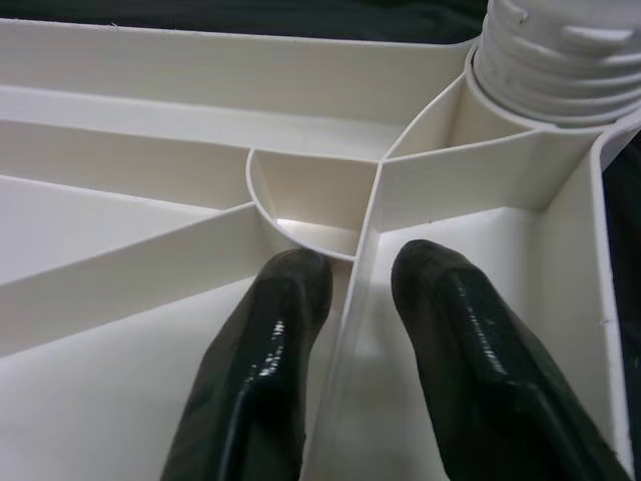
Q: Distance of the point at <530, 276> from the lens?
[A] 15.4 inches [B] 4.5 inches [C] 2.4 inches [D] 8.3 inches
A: [B] 4.5 inches
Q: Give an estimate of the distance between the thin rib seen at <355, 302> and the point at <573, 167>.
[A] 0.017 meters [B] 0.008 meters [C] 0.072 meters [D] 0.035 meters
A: [C] 0.072 meters
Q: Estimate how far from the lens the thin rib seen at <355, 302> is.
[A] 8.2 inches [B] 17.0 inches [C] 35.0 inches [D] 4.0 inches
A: [D] 4.0 inches
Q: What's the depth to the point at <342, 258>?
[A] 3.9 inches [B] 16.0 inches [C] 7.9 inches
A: [A] 3.9 inches
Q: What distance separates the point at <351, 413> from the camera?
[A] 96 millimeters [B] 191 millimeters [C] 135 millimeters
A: [A] 96 millimeters
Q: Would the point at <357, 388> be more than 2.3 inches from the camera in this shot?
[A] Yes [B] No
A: [A] Yes
